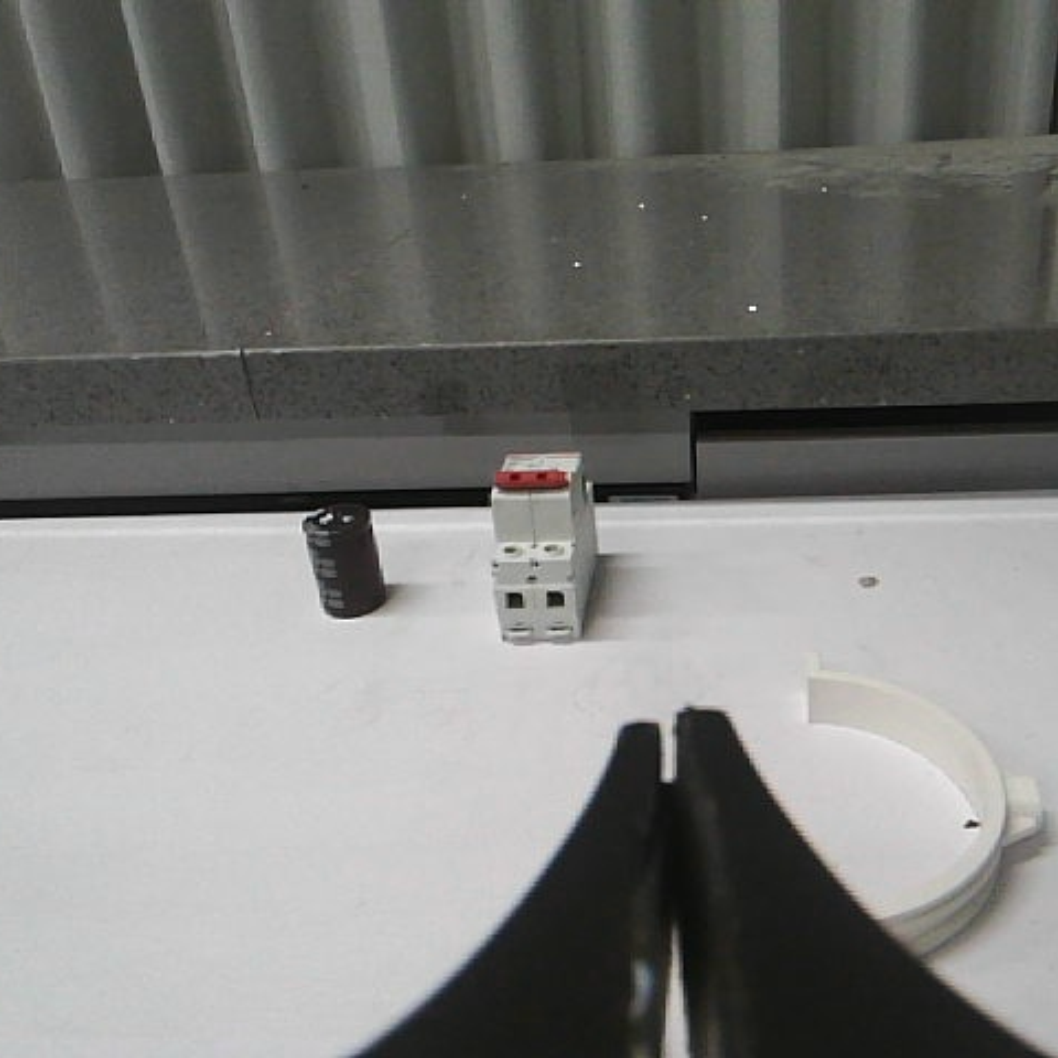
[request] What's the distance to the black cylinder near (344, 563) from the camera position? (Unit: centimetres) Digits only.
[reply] 49.3
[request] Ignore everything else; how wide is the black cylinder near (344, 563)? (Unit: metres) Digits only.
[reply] 0.029
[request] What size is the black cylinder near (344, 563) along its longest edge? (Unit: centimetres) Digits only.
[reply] 5.3
